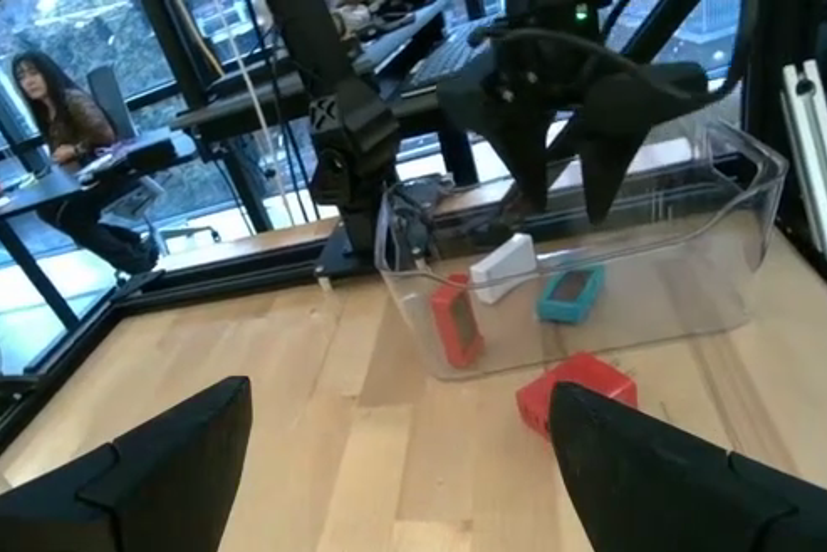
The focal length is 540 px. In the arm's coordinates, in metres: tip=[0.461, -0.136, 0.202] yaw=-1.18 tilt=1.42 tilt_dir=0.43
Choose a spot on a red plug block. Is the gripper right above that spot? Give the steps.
Red plug block: pixel (582, 369)
Where the gripper would land: below the picture
Error right in the picture ~ 0.095 m
Error up in the picture ~ 0.194 m
Picture right, in the arm's axes = (cos(yaw), sin(yaw)) = (cos(-1.18), sin(-1.18)) = (0.381, -0.925)
Picture up, in the arm's axes = (-sin(yaw), cos(yaw)) = (0.925, 0.381)
Move = error right * picture right + error up * picture up = 0.095 * (0.381, -0.925) + 0.194 * (0.925, 0.381) = (0.216, -0.014) m
Target = tip + move = (0.461, -0.136) + (0.216, -0.014) = (0.677, -0.150) m
Length of the move = sqrt(0.216**2 + (-0.014)**2) = 0.216 m
Lined up (within 0.02 m)? 0.216 >= 0.02, so no
